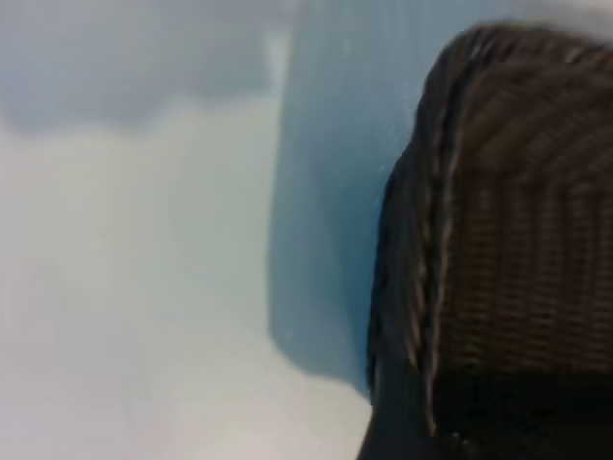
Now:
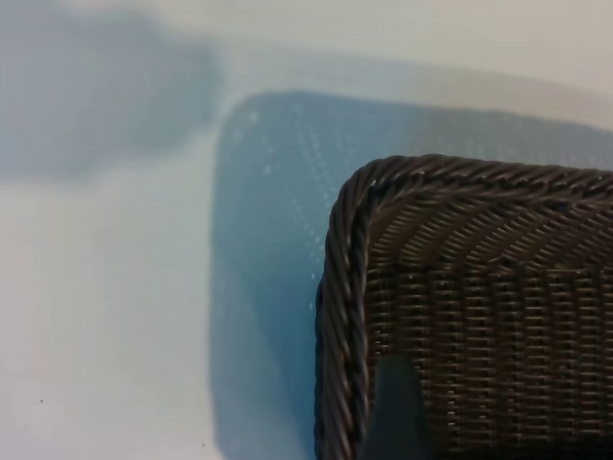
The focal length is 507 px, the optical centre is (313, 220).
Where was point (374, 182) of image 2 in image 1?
[478, 48]
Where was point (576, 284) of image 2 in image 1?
out of view
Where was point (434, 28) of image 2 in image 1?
out of view
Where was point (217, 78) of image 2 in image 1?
out of view
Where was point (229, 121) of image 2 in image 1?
out of view
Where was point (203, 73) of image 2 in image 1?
out of view
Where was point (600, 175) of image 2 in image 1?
out of view
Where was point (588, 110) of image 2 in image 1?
out of view
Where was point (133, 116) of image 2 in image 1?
out of view
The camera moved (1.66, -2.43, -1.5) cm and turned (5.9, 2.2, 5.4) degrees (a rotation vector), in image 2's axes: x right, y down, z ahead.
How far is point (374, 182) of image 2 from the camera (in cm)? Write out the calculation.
Match in image 1: (478, 48)
Lens distortion: small
Without the rotation = (478, 48) rotated by (-5.9, -2.2, -5.4) degrees = (438, 93)
Shift in y = 93 - 182 = -89 px
Pixels from centre = 93 - 220 = -127 px
Depth = (focal length * move down - pixels from centre * move ahead) / shift = (507 * (-2.43) - (-127) * (-1.5)) / (-89) = (-1232.01 - 190.5) / (-89) = -1422.51 / (-89) = 16.0 cm
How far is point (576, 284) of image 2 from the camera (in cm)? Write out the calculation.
Match in image 1: out of view, so can't triangulate
Depth by eye ~ 23.9 cm
